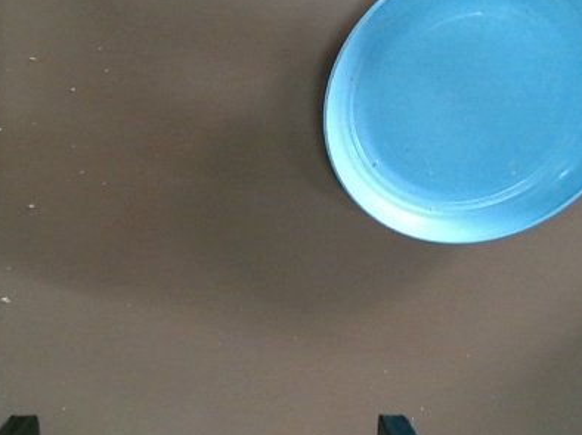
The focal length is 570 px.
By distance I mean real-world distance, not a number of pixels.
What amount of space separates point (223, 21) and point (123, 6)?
65 mm

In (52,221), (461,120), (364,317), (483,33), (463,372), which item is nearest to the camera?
(483,33)

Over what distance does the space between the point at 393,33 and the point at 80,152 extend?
233mm

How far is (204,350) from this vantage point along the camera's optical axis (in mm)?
509

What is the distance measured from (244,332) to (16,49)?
28.8 centimetres

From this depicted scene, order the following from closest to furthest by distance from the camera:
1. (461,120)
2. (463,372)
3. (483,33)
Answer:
(483,33) → (461,120) → (463,372)

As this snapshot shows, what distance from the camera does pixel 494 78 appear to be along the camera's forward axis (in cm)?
38.8

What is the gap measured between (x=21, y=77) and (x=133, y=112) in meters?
0.080

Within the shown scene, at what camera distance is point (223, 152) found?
1.354 ft

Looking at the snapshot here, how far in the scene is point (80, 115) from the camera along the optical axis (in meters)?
0.394

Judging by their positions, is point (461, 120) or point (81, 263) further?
point (81, 263)

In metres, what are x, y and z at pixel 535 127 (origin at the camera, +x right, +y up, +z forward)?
(0.167, 0.062, 0.404)

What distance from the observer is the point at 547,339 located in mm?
511

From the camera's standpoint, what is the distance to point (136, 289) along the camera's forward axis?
0.472m

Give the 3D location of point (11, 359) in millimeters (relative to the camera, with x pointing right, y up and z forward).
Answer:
(-258, -131, 508)

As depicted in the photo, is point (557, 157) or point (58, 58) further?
point (557, 157)

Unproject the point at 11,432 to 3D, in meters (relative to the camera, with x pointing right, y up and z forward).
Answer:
(-0.067, -0.052, 0.133)

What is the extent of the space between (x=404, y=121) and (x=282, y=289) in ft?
0.558

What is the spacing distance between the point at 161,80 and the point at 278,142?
9.2 cm

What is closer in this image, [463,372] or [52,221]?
[52,221]

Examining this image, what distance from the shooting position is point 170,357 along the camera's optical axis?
51.2 cm

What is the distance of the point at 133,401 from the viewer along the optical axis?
0.539 metres

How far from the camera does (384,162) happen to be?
413 millimetres
